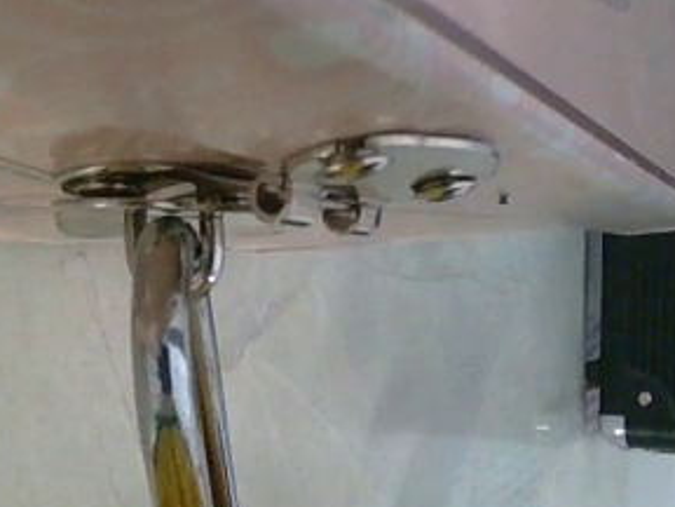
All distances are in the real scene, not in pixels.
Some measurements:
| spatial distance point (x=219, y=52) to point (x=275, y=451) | 18.1 cm |
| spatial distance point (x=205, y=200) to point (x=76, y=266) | 9.9 cm |
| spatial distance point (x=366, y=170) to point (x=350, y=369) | 19.4 cm |
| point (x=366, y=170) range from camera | 6.3 cm |
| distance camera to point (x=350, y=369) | 25.3 cm |
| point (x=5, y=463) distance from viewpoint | 14.1 cm |
